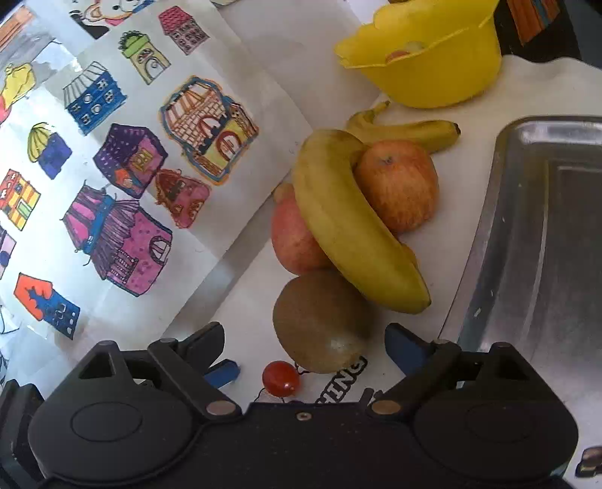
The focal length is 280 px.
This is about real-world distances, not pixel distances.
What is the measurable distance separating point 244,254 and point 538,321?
26.6 cm

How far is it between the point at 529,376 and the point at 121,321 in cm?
29.7

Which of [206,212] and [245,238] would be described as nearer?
[206,212]

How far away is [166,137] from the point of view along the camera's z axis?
0.731 ft

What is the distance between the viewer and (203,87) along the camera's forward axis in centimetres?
23.0

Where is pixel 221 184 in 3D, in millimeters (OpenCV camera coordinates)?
(-81, -75, 264)

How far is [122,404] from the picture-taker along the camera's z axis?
0.161 ft

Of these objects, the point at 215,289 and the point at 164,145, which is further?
the point at 215,289

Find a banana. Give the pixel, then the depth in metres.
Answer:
(350,230), 0.131 metres

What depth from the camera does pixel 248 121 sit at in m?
0.265

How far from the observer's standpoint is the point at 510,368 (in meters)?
0.066

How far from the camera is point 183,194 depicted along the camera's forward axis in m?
0.244

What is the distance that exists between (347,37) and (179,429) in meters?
0.459

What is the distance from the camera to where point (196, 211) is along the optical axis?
0.832 feet

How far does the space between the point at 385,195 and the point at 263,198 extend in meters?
0.160

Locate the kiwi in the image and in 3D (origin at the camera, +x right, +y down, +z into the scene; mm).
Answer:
(322, 320), at (10, 32, 149)

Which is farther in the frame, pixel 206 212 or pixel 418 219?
pixel 206 212

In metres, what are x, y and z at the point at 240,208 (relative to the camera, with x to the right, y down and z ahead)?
(-0.064, -0.052, 0.281)

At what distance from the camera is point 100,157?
0.614 feet
